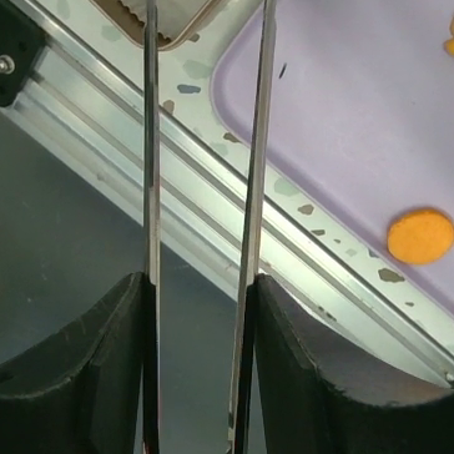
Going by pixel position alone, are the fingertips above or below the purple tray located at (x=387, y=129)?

below

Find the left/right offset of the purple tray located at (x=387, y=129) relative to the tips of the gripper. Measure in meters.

0.11 to the right

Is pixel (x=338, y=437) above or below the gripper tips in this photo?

below

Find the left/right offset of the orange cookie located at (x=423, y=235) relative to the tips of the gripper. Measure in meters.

0.15 to the right

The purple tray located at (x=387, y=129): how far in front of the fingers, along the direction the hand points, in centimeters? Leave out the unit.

16

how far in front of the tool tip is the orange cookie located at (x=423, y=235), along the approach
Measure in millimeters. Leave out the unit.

122

